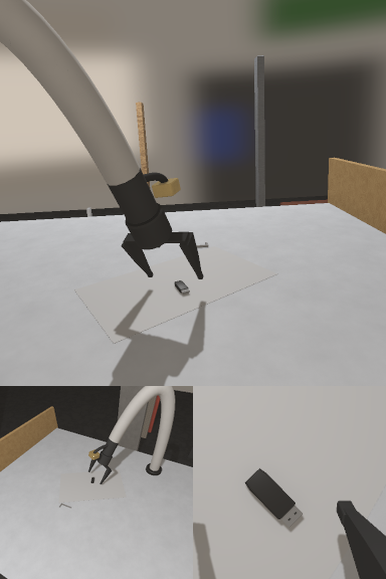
What's the distance to the plug at (273, 497) from the camera position? (in millimetres) No need to be exact. Return JSON.
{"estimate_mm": 173}
What's the distance to the spot at pixel (202, 423) from the camera position? (in millimetres) No need to be exact. Return JSON.
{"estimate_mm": 175}
What's the distance to the spot at pixel (230, 466) from the camera position? (in millimetres) No need to be exact. Return JSON.
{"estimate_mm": 176}
What's the distance to the spot at pixel (332, 496) from the camera position? (in millimetres) No need to be exact. Return JSON.
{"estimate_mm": 187}
What's the distance to the spot at pixel (326, 488) from the camera position? (in millimetres) No need to be exact. Return JSON.
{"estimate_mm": 187}
What's the distance to the spot at pixel (260, 540) from the camera position? (in millimetres) No need to be exact. Return JSON.
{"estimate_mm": 177}
How far is the plug at (273, 497) from the spot at pixel (332, 496)? (in millimetres) No need to be exact. Return JSON.
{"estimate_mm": 46}
How far from the spot at pixel (326, 488) is the spot at pixel (202, 423)? (in millimetres) No need to be exact. Return JSON.
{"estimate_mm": 107}
